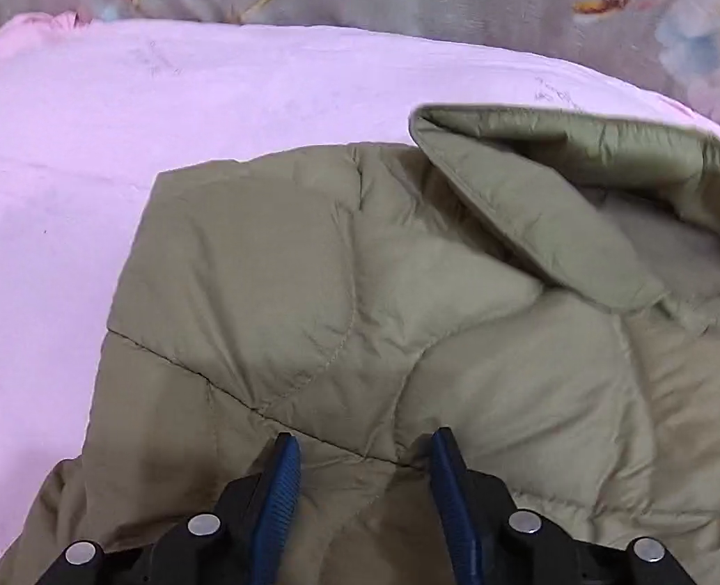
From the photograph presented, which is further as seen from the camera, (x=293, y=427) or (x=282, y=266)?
(x=282, y=266)

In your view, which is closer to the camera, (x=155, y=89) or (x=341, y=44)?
(x=155, y=89)

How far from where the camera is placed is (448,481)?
0.288ft

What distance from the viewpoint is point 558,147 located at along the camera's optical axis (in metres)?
0.18

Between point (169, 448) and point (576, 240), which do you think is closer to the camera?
point (169, 448)

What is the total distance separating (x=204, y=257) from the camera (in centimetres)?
14.0

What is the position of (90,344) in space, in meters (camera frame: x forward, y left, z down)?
(0.168, 0.124, 0.021)

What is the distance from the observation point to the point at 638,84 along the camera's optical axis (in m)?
0.34

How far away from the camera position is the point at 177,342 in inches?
4.87

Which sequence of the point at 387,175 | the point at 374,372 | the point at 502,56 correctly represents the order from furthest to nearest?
the point at 502,56, the point at 387,175, the point at 374,372

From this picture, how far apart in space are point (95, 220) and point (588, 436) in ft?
0.86

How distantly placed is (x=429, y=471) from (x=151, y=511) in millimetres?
77

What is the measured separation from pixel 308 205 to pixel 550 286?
0.10m

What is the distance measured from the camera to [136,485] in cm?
9.6

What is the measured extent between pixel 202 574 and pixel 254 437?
56 mm

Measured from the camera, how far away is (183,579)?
5.4cm

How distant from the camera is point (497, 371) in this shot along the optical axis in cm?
12.4

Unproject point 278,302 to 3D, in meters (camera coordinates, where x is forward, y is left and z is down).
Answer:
(0.133, 0.025, 0.003)

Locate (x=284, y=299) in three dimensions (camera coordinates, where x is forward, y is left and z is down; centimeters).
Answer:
(13.4, 2.4, 0.2)

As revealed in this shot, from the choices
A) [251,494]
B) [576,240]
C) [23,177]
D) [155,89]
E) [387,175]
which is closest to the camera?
[251,494]

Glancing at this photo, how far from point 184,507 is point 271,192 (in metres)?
0.12

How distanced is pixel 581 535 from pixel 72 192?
12.16 inches

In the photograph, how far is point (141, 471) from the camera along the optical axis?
99 millimetres
